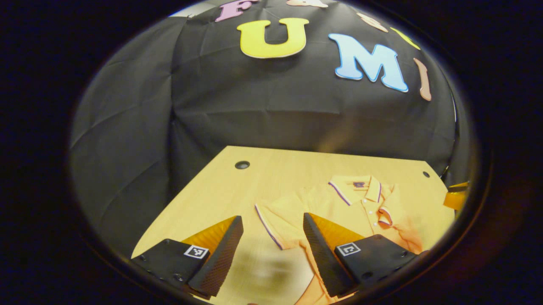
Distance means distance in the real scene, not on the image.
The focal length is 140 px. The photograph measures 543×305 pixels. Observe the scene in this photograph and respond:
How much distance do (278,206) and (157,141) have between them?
780mm

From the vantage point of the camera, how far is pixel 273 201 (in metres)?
0.339

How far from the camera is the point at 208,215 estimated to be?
0.288 m

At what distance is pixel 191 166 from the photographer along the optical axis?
2.728 ft

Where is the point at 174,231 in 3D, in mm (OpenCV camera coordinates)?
(-238, 214, 219)

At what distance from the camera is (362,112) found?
468 mm

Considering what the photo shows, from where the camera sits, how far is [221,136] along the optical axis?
0.675 meters

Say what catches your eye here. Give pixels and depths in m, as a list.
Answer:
- shirt (352, 203): 0.306 m

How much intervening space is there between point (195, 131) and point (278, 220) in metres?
0.703

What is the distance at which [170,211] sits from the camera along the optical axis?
27.7cm

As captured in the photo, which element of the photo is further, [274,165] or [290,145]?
[290,145]

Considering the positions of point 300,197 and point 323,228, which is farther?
point 300,197

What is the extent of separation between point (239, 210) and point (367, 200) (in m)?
0.356

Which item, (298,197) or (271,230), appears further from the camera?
(298,197)

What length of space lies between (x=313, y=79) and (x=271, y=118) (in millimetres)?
277

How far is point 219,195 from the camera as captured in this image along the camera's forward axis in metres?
0.362

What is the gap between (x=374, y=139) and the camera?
1.665 feet

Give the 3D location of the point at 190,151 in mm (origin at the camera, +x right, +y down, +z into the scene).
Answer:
(-526, -30, 769)
